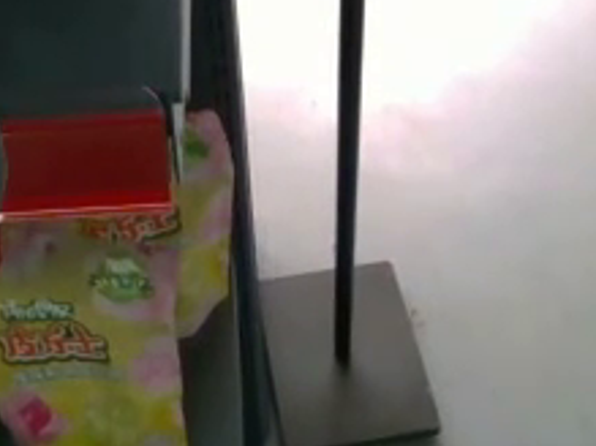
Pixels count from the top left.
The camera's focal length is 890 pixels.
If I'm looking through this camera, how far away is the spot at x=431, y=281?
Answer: Roughly 1.357 m.
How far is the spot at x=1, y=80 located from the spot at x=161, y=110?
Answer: Roughly 0.062 m.
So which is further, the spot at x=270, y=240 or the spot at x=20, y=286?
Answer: The spot at x=270, y=240.
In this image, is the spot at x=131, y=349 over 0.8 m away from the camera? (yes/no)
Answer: No.
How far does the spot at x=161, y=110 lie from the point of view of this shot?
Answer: Roughly 0.312 m.
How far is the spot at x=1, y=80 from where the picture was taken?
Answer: Roughly 0.320 m.
